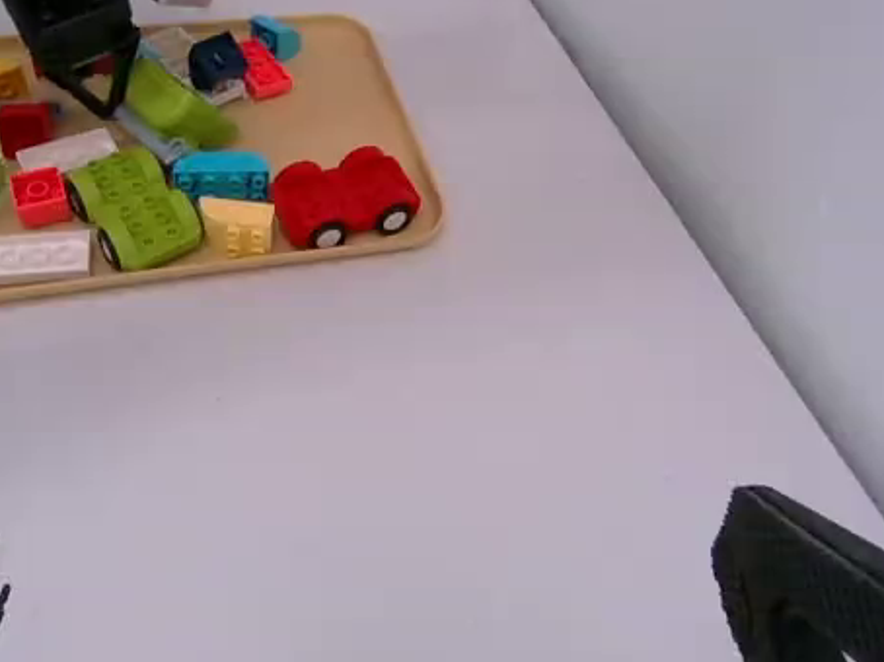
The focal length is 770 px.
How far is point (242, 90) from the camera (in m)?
0.591
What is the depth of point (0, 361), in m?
0.439
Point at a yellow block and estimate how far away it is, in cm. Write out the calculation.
Position in the image: (238, 226)
Edges: (205, 226), (271, 231)
Size in the image = √((271 - 205)² + (231 - 226)²) = 66 px
True size ≈ 4.3 cm
Distance = focal length × true size / size in the image = 770 × 4.3 / 66 = 50.2 cm
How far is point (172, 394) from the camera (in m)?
0.436
